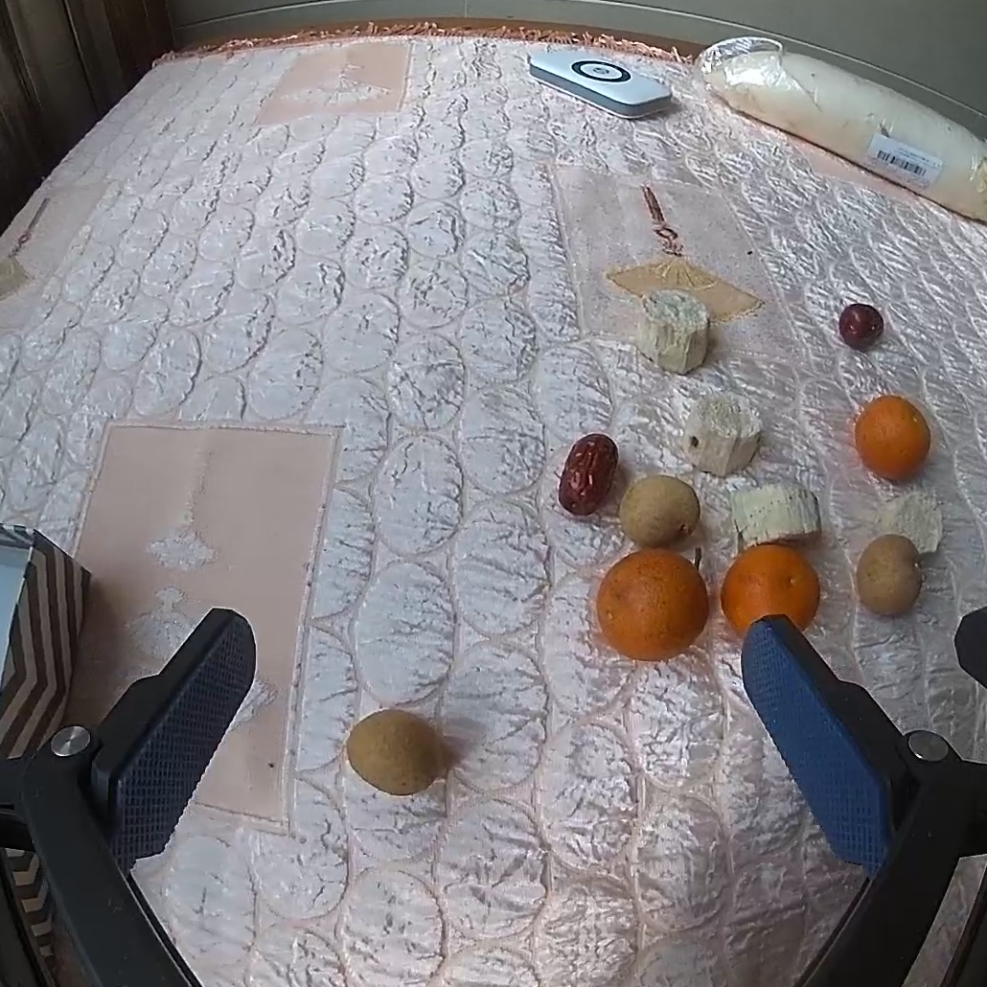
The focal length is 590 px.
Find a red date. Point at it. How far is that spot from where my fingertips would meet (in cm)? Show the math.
Where the fingertips would meet: pixel (495, 615), depth ≈ 13.1 cm
Red date: pixel (587, 476), depth ≈ 18.4 cm
Forward = object depth − fingertip depth = 18.4 − 13.1 = 5.3 cm
Right of the fingertips ≈ 2.9 cm
Down from the fingertips ≈ -3.0 cm
Total distance = √(forward² + right² + down²) = √(5.3² + 2.9² + (-3.0)²) = 6.7 cm
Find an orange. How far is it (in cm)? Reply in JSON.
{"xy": [651, 602], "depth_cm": 15.3}
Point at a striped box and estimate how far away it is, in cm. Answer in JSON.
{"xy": [50, 606], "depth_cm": 14.3}
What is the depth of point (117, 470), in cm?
19.3
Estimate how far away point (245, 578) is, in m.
0.18
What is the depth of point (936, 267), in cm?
29.6
